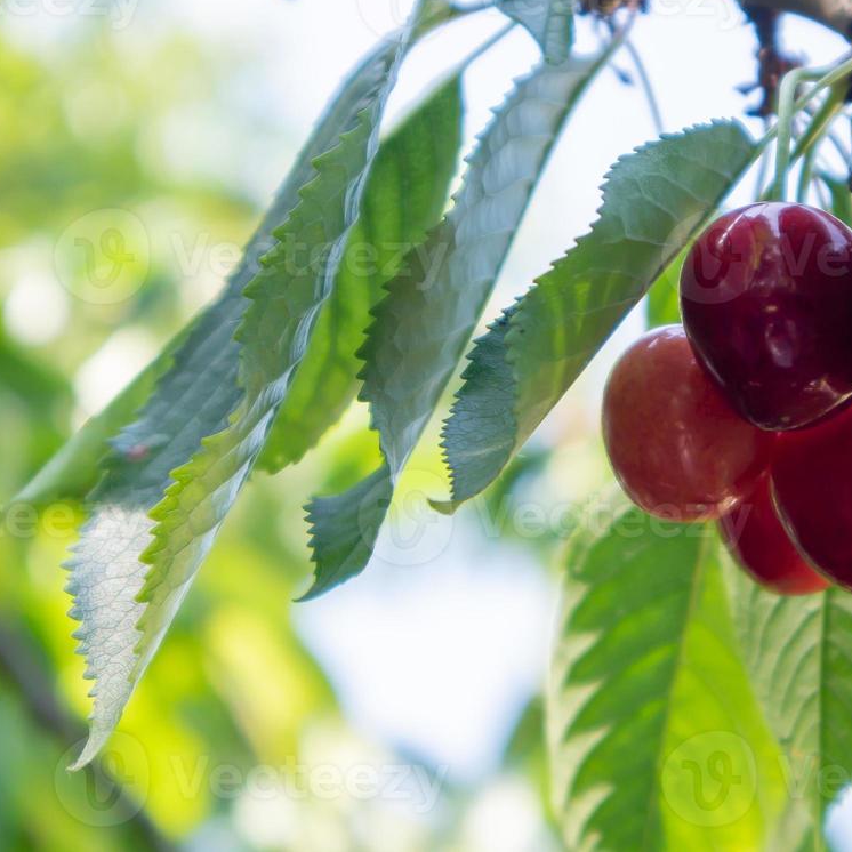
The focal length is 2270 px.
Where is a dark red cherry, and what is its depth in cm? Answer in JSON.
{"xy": [785, 312], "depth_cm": 23.7}
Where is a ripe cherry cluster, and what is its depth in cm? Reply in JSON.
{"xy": [784, 415], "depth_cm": 24.5}
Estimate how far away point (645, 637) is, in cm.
31.4
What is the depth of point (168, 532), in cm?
21.2
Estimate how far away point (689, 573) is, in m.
0.311
